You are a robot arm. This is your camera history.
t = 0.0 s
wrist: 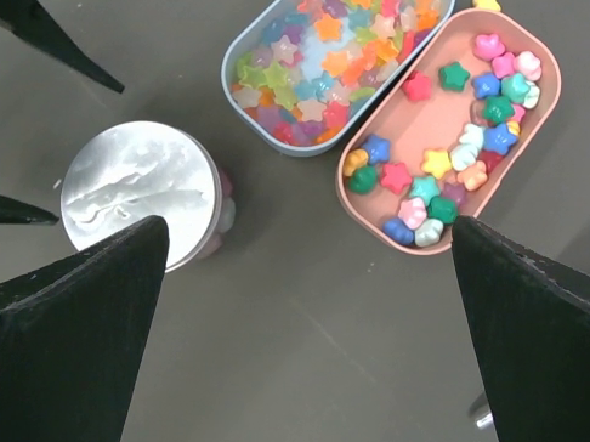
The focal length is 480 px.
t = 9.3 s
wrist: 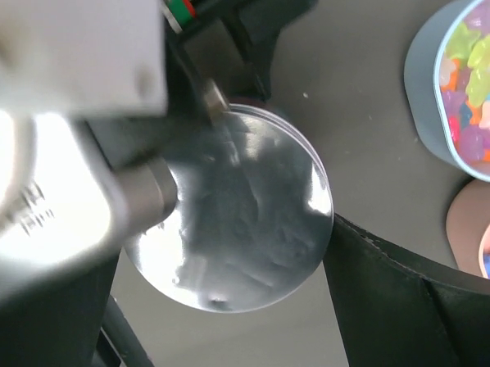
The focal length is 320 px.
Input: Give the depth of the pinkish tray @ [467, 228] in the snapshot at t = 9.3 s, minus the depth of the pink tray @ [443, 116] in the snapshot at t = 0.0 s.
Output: -177 millimetres
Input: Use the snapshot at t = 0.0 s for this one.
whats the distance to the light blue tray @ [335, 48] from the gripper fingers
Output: Approx. 252 millimetres
